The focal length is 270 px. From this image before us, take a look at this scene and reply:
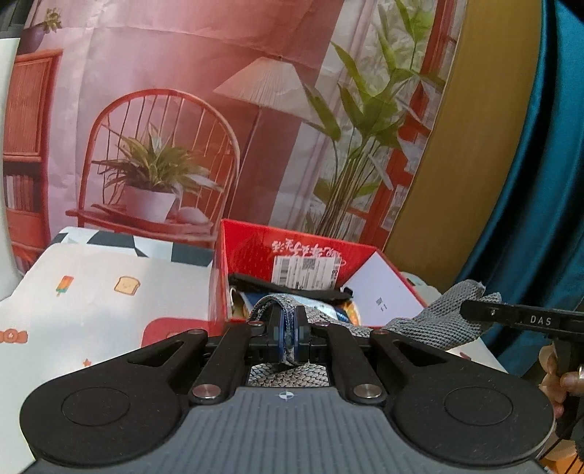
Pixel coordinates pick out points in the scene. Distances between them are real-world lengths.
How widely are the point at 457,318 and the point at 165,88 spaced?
69.2 centimetres

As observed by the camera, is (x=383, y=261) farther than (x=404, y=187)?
No

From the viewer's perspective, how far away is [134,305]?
37.2 cm

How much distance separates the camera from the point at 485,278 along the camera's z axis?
28.01 inches

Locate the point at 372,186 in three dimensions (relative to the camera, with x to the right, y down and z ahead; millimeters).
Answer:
(253, -169, 756)

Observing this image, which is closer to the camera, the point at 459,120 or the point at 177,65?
the point at 177,65

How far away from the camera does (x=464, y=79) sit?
593 mm

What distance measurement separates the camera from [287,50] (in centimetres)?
52.8

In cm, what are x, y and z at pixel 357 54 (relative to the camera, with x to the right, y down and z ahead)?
(18.3, -48.5, 55.5)

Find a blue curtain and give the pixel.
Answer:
(540, 182)

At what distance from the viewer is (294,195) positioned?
28.68 inches

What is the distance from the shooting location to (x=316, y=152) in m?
0.678

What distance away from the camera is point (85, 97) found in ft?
1.518

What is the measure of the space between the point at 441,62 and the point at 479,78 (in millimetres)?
137

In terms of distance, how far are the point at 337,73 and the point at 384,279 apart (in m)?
0.502

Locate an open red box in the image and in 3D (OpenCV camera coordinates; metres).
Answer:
[292,252], at (0.012, 0.013, 0.487)

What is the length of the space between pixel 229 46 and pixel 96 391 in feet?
2.203

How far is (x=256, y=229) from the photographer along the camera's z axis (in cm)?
45.4

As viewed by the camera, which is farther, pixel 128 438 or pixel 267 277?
pixel 267 277
